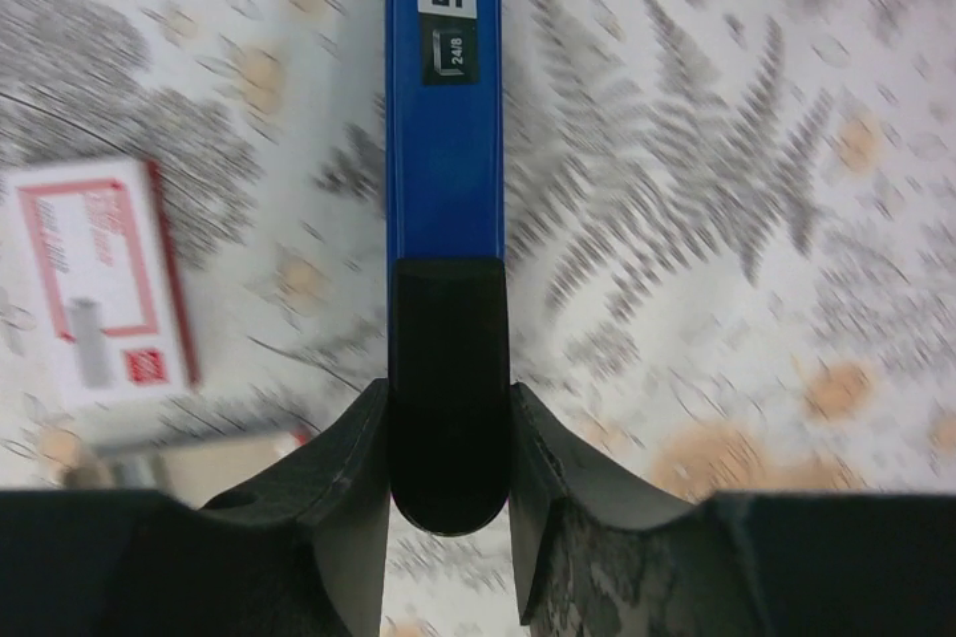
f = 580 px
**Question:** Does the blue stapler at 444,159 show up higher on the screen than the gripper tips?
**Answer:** Yes

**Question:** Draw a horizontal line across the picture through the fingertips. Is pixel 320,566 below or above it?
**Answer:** Below

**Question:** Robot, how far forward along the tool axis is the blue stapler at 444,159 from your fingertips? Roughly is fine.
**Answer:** Approx. 0.03 m

